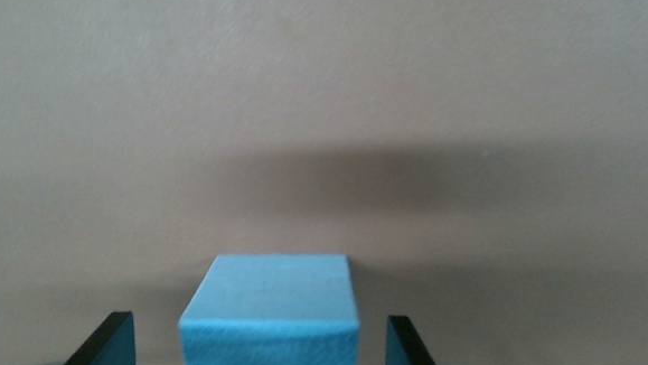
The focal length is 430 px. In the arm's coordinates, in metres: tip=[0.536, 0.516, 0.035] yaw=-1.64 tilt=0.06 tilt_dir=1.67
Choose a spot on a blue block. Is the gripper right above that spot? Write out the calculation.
Blue block: pixel (269, 324)
Spot straight below the gripper: (264, 324)
Gap right in the picture ≈ 0.005 m
Gap up in the picture ≈ 0.012 m
Picture right, in the arm's axes = (cos(yaw), sin(yaw)) = (cos(-1.64), sin(-1.64)) = (-0.069, -0.998)
Picture up, in the arm's axes = (-sin(yaw), cos(yaw)) = (0.998, -0.069)
Move = gap right × picture right + gap up × picture up = 0.005 × (-0.069, -0.998) + 0.012 × (0.998, -0.069) = (0.012, -0.006) m
Goal = tip + move = (0.536, 0.516) + (0.012, -0.006) = (0.548, 0.510) m
Distance to move = √(0.012² + (-0.006)²) = 0.013 m
Lined up (within 0.02 m)? 0.013 < 0.02, so yes
